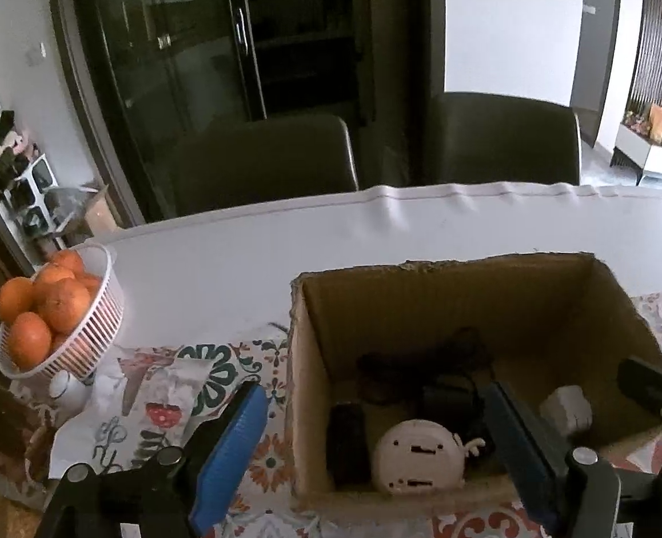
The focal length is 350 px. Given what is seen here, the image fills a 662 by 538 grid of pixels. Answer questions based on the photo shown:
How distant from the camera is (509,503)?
222 millimetres

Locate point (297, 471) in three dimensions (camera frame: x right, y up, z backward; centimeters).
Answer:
(-1.8, -9.5, -14.6)

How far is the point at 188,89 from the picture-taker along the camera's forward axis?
1.298 metres

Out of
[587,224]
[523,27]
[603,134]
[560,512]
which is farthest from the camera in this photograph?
[603,134]

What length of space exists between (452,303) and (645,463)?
0.276 meters

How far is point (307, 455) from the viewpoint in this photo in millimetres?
173

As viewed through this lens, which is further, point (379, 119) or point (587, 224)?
point (379, 119)

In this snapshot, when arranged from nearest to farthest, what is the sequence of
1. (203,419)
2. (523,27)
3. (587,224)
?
1. (203,419)
2. (587,224)
3. (523,27)

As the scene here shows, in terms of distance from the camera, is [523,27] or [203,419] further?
[523,27]

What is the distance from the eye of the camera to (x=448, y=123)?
2.292 ft

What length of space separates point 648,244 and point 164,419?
73.6cm

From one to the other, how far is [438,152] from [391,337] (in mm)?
582

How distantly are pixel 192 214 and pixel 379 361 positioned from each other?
53.3 centimetres

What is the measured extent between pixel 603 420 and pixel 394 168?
1.639 meters

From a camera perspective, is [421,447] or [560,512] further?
[421,447]

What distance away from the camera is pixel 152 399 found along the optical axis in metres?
0.288

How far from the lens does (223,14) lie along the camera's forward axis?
1076mm

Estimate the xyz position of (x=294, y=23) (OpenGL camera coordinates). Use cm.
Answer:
(-18.8, 102.7, -120.6)

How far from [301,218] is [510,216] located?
13.18 inches

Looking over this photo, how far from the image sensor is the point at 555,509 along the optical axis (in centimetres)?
5.1

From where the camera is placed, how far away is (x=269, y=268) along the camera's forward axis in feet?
1.584

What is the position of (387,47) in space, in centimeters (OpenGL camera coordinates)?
(21.2, 96.1, -128.8)

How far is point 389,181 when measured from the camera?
1.763 meters
